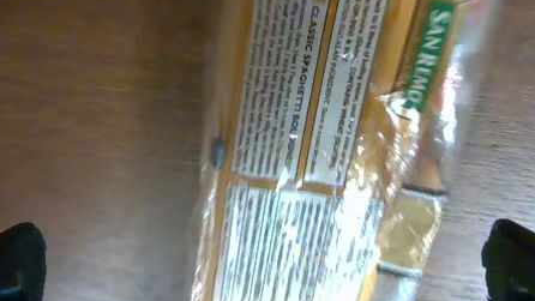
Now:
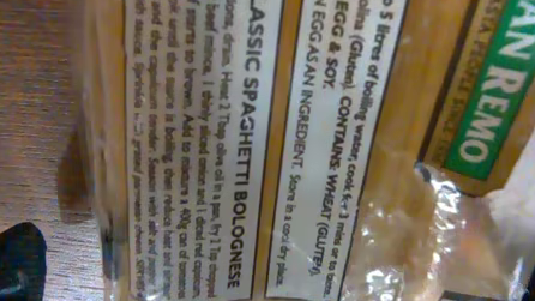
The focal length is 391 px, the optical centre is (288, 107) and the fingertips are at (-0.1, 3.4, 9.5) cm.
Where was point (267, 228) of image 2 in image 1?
[308, 137]
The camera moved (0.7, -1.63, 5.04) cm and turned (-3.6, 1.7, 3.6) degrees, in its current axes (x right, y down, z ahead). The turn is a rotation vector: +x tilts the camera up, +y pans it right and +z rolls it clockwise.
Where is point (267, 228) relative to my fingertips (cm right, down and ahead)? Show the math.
In image 1: (308, 137)
Lens distortion: small
Without the rotation = (308, 137) rotated by (3.6, -1.7, -3.6) degrees = (297, 111)
Parallax in y = 111 - 228 = -117 px
Pixels from centre = 111 - 107 = 4 px
Depth = (focal length * move down - pixels from centre * move ahead) / parallax = (391 * (-1.63) - 4 * 5.04) / (-117) = (-637.33 - 20.16) / (-117) = -657.49 / (-117) = 5.6 cm
Right of the camera = (x - centre x) * depth / focal length = (267 - 288) * 5.6 / 391 = -0.3 cm
Down from the camera = (y - centre y) * depth / focal length = (228 - 107) * 5.6 / 391 = 1.7 cm
Offset = (right, down, depth) - fingertips = (-0.3, 1.7, 5.6) - (-0.1, 3.4, 9.5) = (-0.2, -1.7, -3.9) cm
Between the fingers? no
